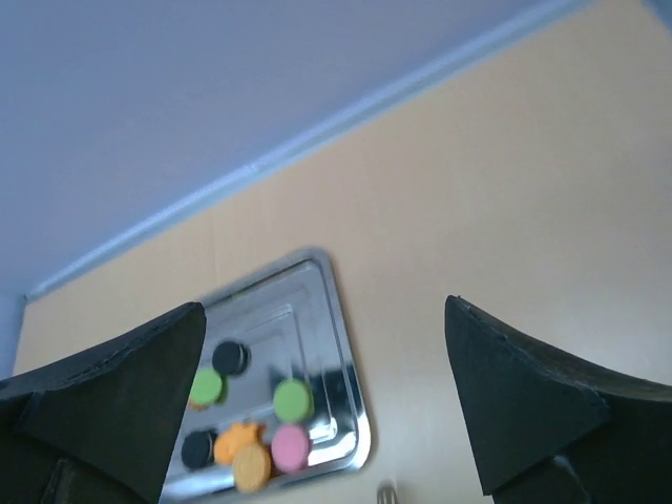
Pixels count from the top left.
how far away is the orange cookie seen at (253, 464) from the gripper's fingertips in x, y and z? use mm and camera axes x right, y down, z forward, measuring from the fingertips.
(-82, 198, 278)
